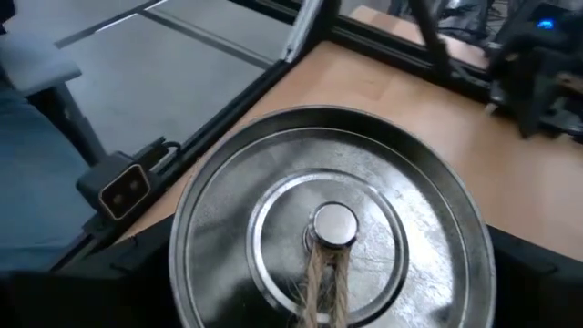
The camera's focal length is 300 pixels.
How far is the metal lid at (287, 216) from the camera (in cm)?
7.9
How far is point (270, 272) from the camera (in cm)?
7.5
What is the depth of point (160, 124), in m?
1.401
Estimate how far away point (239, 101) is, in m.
0.400
